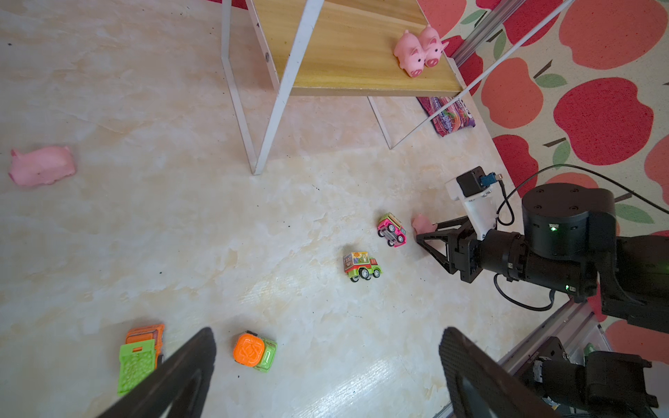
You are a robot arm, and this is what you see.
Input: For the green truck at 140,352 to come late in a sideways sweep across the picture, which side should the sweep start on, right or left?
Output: right
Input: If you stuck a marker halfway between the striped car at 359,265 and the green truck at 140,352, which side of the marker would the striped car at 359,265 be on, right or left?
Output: right
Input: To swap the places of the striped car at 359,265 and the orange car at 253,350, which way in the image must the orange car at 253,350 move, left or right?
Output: right
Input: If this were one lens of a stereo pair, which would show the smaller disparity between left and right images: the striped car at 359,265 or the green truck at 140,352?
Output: the striped car
